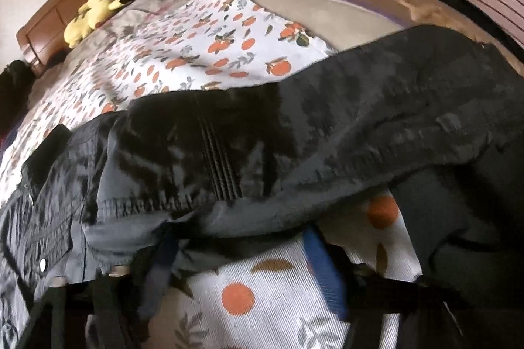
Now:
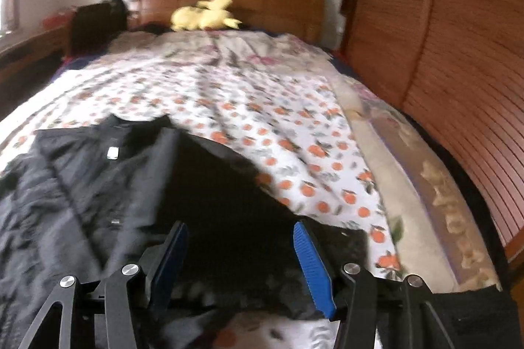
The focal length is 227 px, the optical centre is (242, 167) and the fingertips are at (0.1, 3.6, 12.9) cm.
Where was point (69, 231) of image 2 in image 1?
[19, 301]
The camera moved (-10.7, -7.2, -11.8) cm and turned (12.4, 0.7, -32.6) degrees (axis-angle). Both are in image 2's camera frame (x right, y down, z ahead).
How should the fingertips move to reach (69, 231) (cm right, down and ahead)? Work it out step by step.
Same point in image 1: (19, 301)
Lens distortion: too large to triangulate
Estimated depth: about 22.9 cm
Right of the camera: about -23.1 cm
Down from the camera: about 8.5 cm
Offset = (right, down, depth) - fingertips = (-23.1, 8.5, 22.9) - (0.1, 3.6, 12.9) = (-23.2, 4.9, 10.0) cm
Between the fingers? no
